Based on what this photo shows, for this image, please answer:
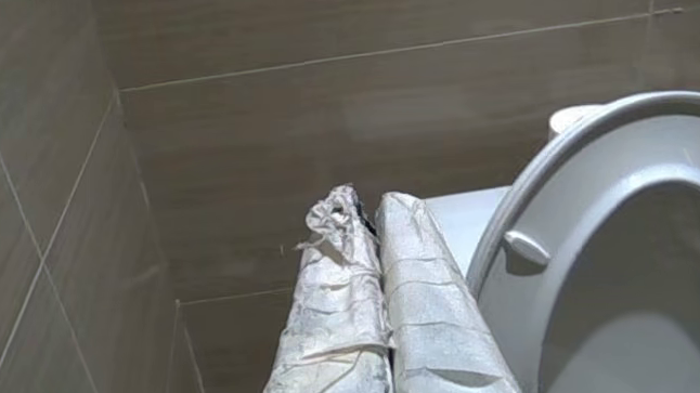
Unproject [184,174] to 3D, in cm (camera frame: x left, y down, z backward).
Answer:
(20.4, -2.5, -85.9)

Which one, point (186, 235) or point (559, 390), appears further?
point (186, 235)

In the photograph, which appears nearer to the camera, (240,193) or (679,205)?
(679,205)

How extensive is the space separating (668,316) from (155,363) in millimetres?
540

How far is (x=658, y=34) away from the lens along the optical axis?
843 mm

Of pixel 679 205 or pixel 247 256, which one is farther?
pixel 247 256

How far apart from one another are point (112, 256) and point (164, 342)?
0.22 metres

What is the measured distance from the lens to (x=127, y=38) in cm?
77.2

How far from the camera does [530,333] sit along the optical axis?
622 millimetres

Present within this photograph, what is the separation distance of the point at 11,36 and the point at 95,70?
0.724ft

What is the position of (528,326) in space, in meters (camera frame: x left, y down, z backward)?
(-0.159, 0.117, -0.621)

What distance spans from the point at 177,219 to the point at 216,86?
7.34 inches

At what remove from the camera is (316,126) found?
0.85 meters

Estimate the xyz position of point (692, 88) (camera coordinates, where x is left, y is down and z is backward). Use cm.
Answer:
(-41.5, -12.9, -88.0)

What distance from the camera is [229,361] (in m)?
1.02

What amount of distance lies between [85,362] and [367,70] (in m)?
0.46

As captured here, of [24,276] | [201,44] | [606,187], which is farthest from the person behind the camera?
[201,44]

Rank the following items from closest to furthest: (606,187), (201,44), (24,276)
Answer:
1. (24,276)
2. (606,187)
3. (201,44)

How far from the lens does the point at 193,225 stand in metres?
0.90

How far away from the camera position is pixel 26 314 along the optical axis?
1.435ft

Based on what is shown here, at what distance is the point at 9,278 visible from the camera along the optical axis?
42.1cm

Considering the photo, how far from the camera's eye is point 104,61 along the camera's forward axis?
0.77 metres

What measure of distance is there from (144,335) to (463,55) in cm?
48.3
